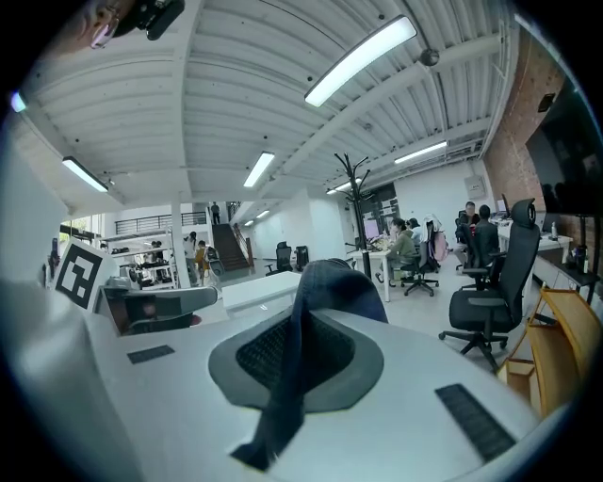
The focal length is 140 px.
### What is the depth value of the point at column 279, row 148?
233.3 centimetres.

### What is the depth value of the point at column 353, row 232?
498.7 centimetres.

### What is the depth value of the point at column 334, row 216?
470.2 centimetres.

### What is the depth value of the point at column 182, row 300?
12.5 centimetres.

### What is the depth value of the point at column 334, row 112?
161.2 centimetres.

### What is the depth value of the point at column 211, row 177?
276.6 centimetres.

